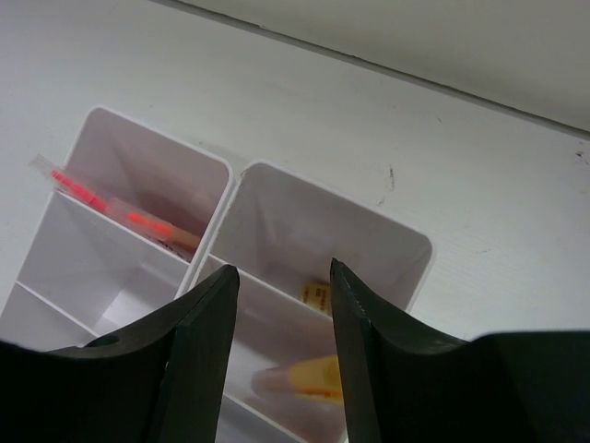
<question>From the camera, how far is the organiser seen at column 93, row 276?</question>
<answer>9.9 inches</answer>
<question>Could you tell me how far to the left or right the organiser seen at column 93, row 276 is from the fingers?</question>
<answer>5.3 inches to the left</answer>
